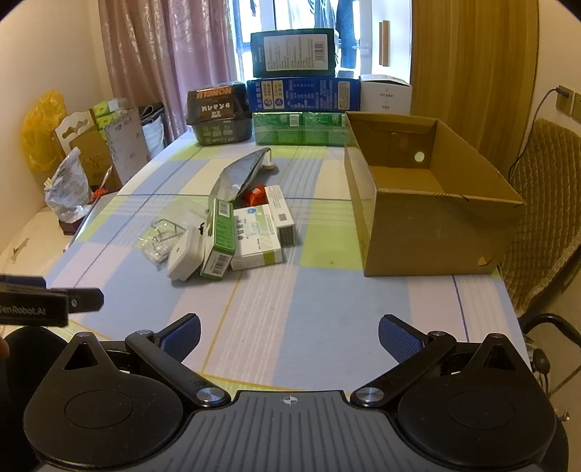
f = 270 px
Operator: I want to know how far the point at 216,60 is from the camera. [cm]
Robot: 134.2cm
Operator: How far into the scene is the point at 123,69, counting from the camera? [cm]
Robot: 136.6cm
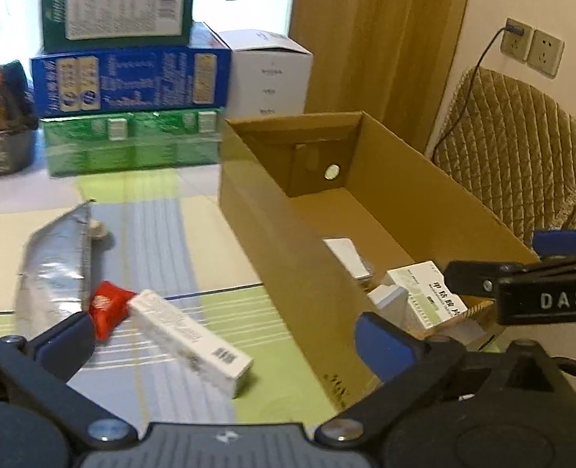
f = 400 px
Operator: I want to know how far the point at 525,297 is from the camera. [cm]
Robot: 16.3cm
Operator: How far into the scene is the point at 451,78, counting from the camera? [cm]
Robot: 96.3cm
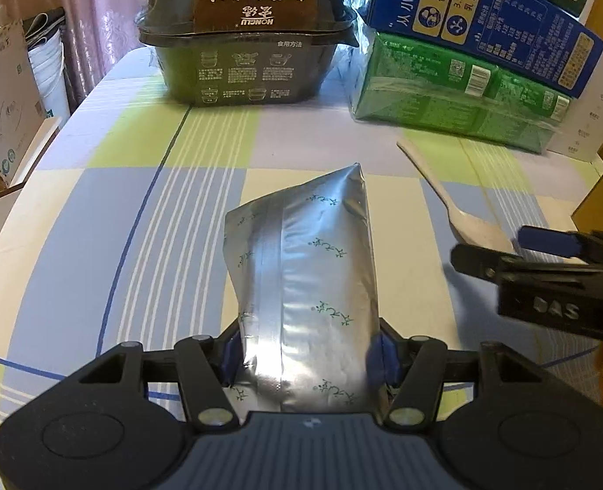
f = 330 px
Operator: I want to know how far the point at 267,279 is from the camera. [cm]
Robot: 12.8cm
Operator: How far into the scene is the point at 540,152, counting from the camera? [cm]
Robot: 33.6cm
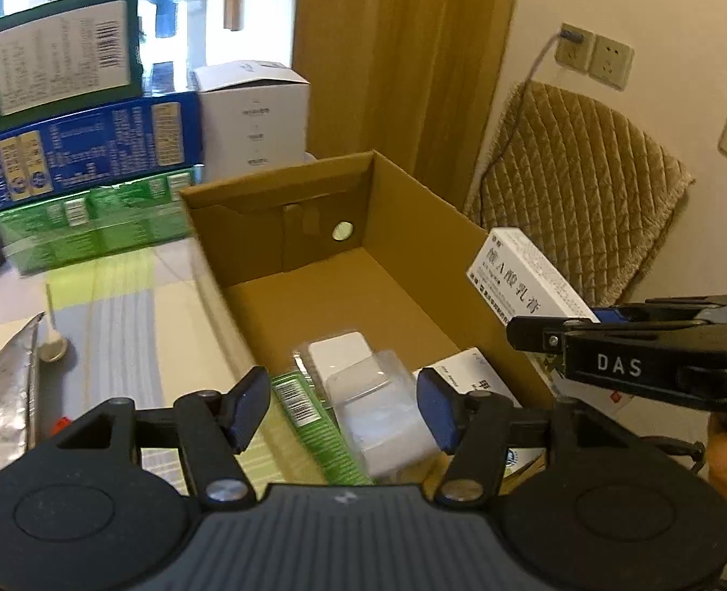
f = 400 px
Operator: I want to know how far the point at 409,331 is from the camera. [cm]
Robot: 41.1cm
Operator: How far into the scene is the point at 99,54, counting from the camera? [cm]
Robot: 27.9cm
